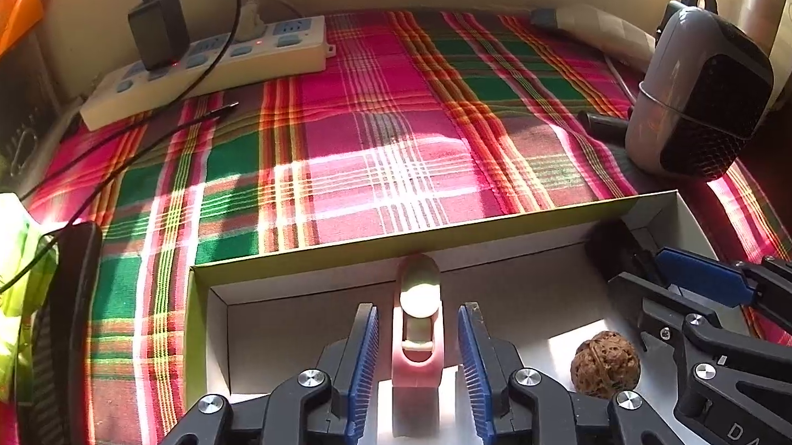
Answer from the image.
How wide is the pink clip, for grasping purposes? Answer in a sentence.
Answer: A grasp on the pink clip requires a jaw opening of about 1.7 centimeters.
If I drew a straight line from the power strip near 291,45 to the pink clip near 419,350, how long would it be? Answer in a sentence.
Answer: The Euclidean distance from the power strip near 291,45 to the pink clip near 419,350 measures 23.9 centimeters.
